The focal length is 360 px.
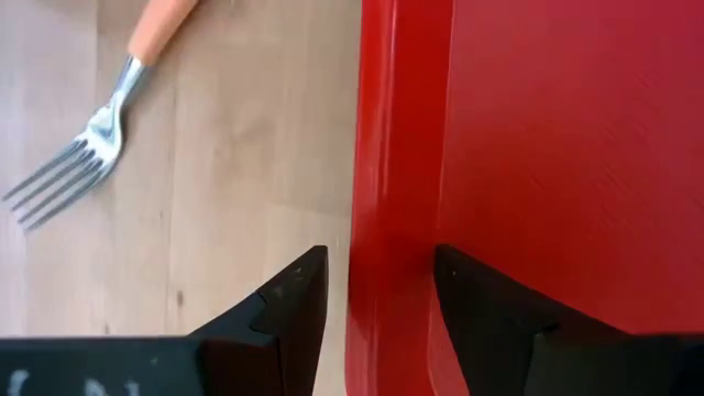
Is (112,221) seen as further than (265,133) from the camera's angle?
Yes

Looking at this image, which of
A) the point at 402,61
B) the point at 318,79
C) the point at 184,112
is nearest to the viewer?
the point at 402,61

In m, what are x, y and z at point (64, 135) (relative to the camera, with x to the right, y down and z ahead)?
(-0.139, -0.032, 0.169)

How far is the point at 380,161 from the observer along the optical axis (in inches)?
4.08

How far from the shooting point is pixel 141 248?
0.157m

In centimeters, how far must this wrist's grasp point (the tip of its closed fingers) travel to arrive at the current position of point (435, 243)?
1.6

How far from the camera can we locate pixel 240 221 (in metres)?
0.138

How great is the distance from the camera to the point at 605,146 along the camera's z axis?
0.096 m

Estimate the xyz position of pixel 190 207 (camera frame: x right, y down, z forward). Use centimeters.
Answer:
(-6.7, 0.2, 14.6)

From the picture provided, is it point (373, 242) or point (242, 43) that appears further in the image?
point (242, 43)

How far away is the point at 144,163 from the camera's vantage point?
6.01 inches

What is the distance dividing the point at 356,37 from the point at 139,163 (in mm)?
108

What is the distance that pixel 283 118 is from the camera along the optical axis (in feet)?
0.422

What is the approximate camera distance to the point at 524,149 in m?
0.103

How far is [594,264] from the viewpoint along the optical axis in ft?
0.327

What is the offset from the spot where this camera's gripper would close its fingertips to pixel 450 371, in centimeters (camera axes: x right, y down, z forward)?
(2.1, 3.6, 0.5)

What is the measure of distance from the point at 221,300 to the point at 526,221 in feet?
0.385

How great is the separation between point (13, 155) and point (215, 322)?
199 mm

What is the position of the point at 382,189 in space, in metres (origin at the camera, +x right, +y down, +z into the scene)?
(0.008, -0.003, 0.104)

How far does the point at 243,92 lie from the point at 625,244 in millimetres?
133

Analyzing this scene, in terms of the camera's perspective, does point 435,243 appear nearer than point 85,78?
Yes

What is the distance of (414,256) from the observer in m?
0.109

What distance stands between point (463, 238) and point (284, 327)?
68 millimetres

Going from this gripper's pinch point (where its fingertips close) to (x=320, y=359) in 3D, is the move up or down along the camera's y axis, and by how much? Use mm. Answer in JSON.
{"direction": "down", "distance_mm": 39}

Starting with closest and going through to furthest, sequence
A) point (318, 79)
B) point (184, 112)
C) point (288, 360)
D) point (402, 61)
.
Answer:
point (288, 360) < point (402, 61) < point (318, 79) < point (184, 112)

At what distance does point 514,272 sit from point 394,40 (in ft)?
0.253

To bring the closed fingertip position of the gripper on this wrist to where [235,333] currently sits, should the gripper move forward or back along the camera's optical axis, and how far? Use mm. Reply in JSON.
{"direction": "back", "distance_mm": 51}
